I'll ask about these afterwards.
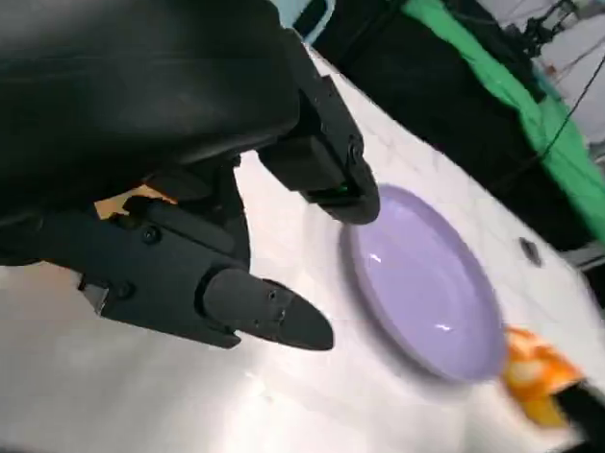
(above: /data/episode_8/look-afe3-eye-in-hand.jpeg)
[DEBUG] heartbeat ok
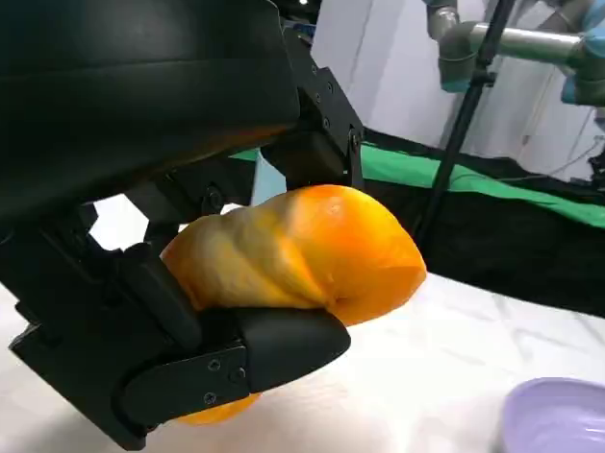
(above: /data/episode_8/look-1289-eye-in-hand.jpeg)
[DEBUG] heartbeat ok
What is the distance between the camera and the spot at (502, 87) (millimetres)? About 1600mm.
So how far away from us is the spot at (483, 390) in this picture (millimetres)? About 227mm.
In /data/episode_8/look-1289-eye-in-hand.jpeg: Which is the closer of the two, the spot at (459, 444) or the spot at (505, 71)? The spot at (459, 444).
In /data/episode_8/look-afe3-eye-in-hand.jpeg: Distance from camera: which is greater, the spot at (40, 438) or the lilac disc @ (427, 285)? The lilac disc @ (427, 285).
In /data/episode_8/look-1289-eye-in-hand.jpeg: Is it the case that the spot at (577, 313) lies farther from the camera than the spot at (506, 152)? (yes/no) No.
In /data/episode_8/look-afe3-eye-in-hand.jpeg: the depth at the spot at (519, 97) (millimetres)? About 779mm.
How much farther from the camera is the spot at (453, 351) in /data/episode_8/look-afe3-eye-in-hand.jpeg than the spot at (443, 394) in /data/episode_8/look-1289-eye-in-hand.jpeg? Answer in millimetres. 116mm.
